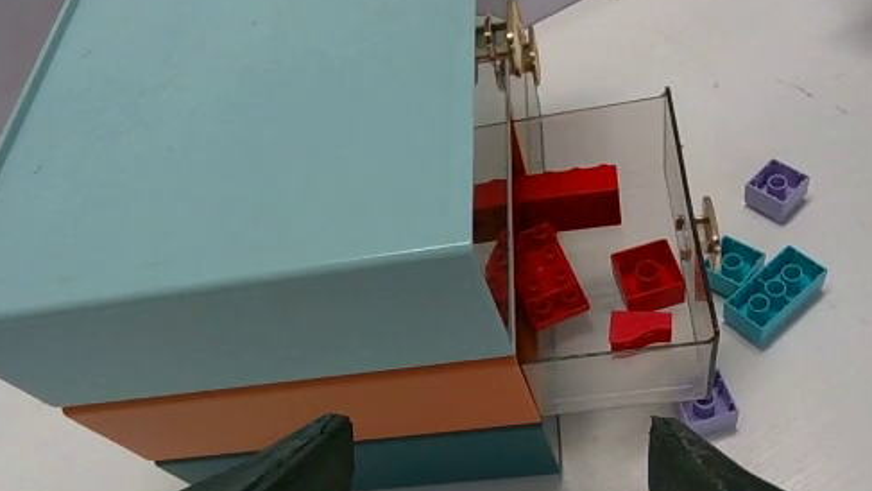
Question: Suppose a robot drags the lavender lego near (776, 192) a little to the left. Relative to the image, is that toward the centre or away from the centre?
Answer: toward the centre

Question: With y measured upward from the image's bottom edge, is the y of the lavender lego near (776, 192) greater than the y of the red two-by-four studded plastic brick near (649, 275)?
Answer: yes

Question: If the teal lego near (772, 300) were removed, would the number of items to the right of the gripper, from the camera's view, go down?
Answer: yes

